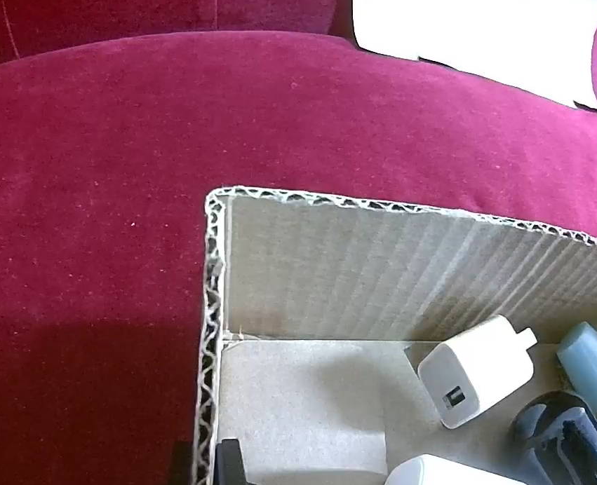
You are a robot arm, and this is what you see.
pixel (346, 159) camera depth: 0.288 meters.
depth reading for pixel (331, 460): 0.175 meters.
deeper of pixel (475, 196) and pixel (64, 425): Pixel (475, 196).
which nearer pixel (506, 363) vs pixel (40, 465): Pixel (40, 465).
depth reading for pixel (335, 476): 0.170 meters.
